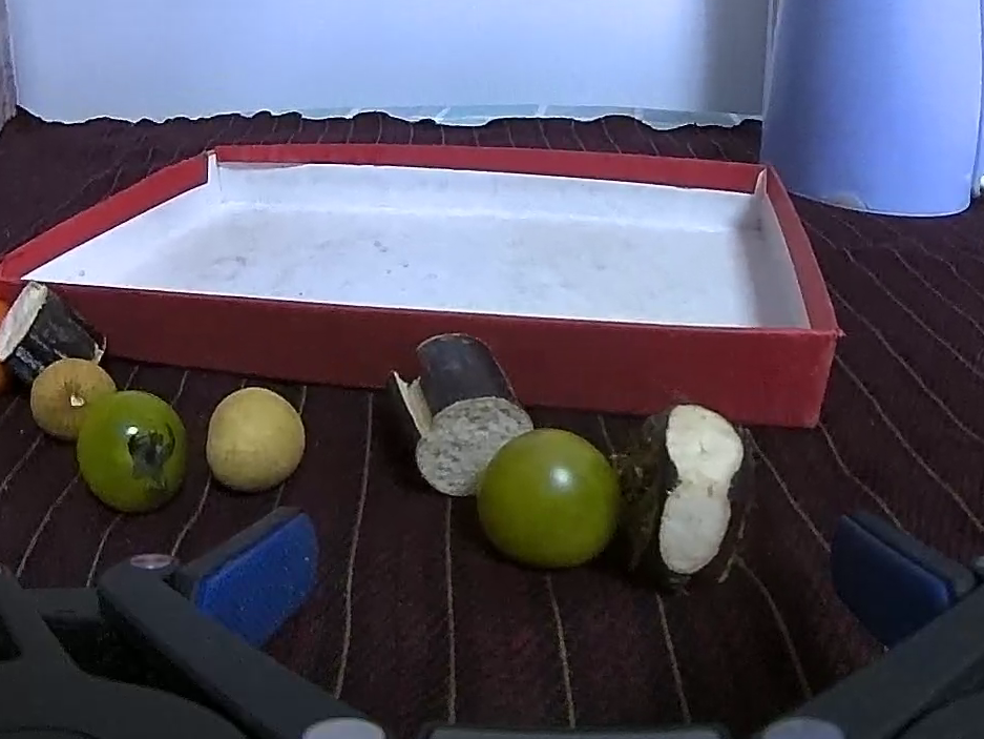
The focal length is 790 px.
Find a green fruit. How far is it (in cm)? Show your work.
Position in the image: (550, 489)
Edge pixels: (548, 429), (548, 568)
Apparent span = 568 - 429 = 139 px
Physical span: about 3.2 cm
Distance = focal length * physical span / apparent span = 790 * 3.2 / 139 = 18.2 cm
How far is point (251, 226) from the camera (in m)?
0.401
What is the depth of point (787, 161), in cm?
48.9
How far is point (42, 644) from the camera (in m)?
0.061
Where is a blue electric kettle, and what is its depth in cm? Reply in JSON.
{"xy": [883, 100], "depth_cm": 43.4}
